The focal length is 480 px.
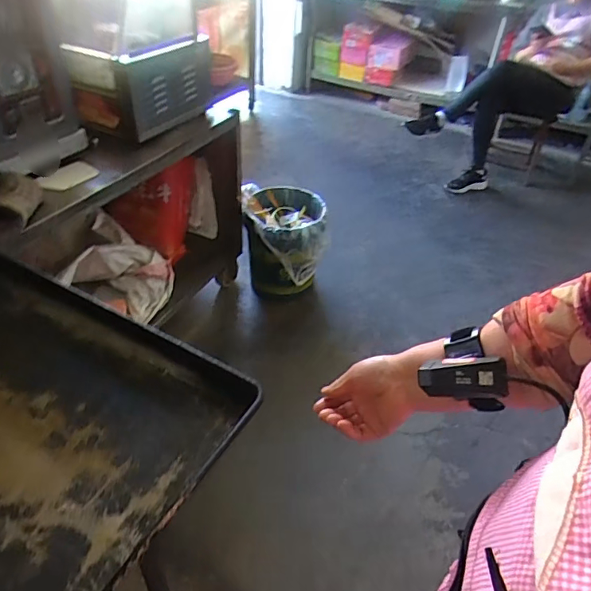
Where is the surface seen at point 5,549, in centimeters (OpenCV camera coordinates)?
(-28.8, 25.3, 47.5)

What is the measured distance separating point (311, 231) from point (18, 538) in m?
1.36

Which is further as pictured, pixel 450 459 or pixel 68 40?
pixel 450 459

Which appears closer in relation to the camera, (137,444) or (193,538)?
(137,444)

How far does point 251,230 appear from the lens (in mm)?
1695

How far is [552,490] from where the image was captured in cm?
24.6

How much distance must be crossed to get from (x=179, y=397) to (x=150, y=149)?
0.95 meters

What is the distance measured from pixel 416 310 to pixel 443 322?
0.424 feet

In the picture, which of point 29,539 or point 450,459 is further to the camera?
point 450,459

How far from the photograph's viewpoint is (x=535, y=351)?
40.2 centimetres

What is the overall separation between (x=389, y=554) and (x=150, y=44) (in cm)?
144.9

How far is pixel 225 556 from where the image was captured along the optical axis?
1.16 m

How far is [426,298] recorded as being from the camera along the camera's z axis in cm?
209.8

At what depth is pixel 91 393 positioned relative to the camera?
2.063ft

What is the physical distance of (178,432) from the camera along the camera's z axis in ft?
1.94

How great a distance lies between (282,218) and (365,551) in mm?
1204

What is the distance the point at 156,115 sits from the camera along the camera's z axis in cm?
131.8

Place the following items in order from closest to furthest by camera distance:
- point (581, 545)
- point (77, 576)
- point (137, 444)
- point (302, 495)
1. point (581, 545)
2. point (77, 576)
3. point (137, 444)
4. point (302, 495)

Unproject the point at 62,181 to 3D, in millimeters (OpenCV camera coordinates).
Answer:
(-537, -261, 1098)

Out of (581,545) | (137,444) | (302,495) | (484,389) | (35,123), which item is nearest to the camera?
(581,545)

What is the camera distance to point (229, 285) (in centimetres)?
192.4

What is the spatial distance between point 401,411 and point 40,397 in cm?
45.3

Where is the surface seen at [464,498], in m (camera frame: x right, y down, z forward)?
(0.467, 0.560, 1.317)
